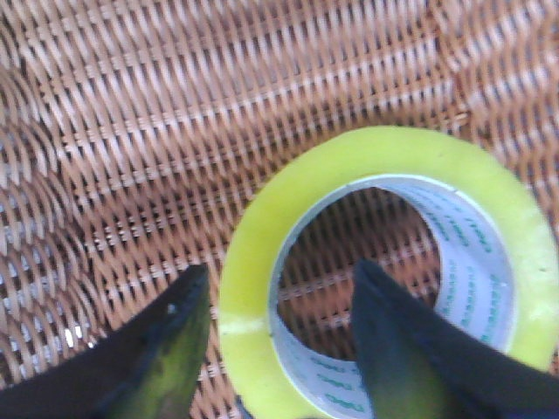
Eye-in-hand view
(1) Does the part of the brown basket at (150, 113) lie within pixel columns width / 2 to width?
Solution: no
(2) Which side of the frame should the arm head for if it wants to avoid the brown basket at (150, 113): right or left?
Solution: right
